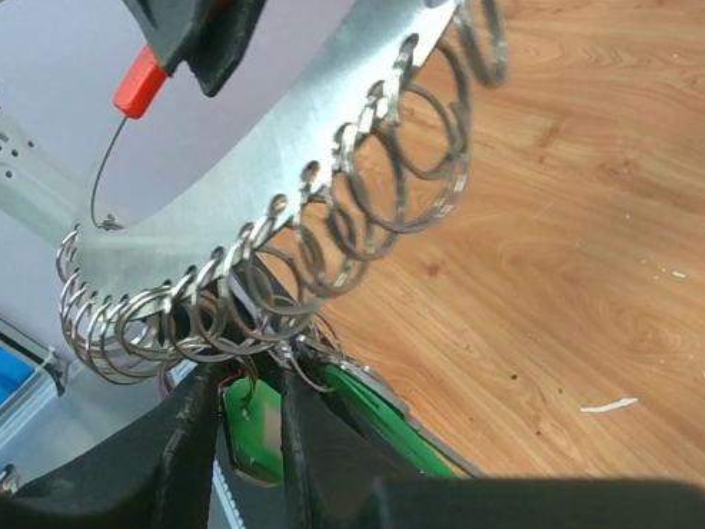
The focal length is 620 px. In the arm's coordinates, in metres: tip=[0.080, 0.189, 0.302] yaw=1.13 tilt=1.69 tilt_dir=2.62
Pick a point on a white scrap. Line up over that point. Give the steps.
White scrap: pixel (625, 402)
Going straight down, the gripper lands at: (249, 373)
Offset right in the image ≈ 0.069 m
Offset up in the image ≈ 0.143 m, after correcting for the viewing angle (in raw pixels, the point is below the landing spot)
Image right, in the arm's axes = (cos(yaw), sin(yaw)) = (cos(1.13), sin(1.13)) = (0.427, 0.904)
Image up, in the arm's axes = (-sin(yaw), cos(yaw)) = (-0.904, 0.427)
Move = offset right * image right + offset up * image up = 0.069 * (0.427, 0.904) + 0.143 * (-0.904, 0.427) = (-0.100, 0.123) m
Target = tip + move = (0.080, 0.189) + (-0.100, 0.123) = (-0.020, 0.312) m
Length of the move = sqrt((-0.100)^2 + 0.123^2) = 0.159 m
Lined up to begin with (within 0.02 m)? 0.159 >= 0.02, so no
